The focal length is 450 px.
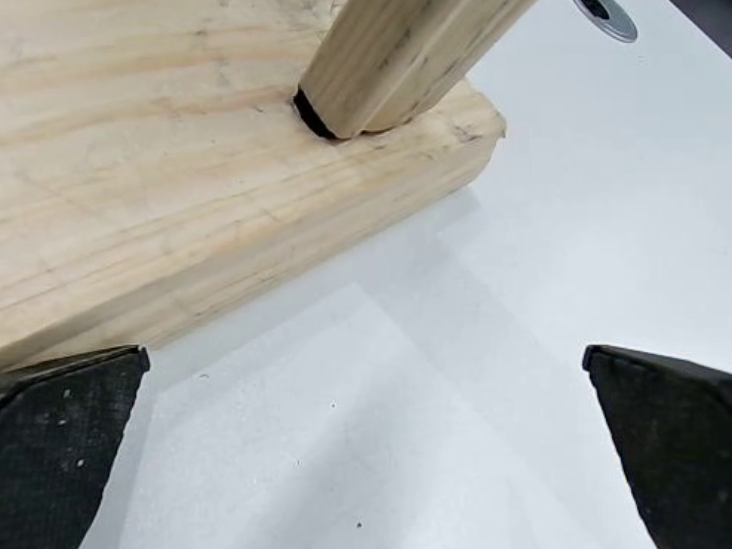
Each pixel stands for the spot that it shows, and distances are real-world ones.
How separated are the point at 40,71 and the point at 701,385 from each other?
0.139 meters

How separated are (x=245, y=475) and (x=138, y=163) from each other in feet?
0.242

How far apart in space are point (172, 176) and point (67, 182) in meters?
0.020

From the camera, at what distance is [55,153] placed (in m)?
0.095

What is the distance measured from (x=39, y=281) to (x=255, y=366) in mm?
51

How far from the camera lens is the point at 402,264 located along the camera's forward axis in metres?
0.153

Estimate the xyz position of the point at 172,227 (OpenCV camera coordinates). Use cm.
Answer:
(-4.0, -1.0, 9.6)

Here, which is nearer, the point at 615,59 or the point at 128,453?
the point at 128,453

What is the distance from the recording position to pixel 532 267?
171 millimetres

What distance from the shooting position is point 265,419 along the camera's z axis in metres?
0.111

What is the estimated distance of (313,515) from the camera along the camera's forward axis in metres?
0.102

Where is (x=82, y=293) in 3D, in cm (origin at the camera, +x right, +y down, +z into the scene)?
(-5.2, 0.4, 8.3)

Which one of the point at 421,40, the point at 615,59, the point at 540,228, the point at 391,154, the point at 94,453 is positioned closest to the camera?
the point at 94,453

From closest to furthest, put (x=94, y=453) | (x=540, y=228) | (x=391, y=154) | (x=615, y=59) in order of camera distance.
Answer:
(x=94, y=453)
(x=391, y=154)
(x=540, y=228)
(x=615, y=59)

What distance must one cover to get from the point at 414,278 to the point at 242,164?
6.7cm

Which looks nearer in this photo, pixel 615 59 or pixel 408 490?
pixel 408 490

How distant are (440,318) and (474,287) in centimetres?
2.0

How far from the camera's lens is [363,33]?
10.4 centimetres

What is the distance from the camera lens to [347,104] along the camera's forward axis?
0.370 feet

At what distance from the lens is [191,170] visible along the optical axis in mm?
105

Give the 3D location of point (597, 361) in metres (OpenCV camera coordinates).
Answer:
(0.048, 0.018, 0.092)

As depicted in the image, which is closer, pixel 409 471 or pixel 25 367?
pixel 25 367

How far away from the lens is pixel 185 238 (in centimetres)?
9.6
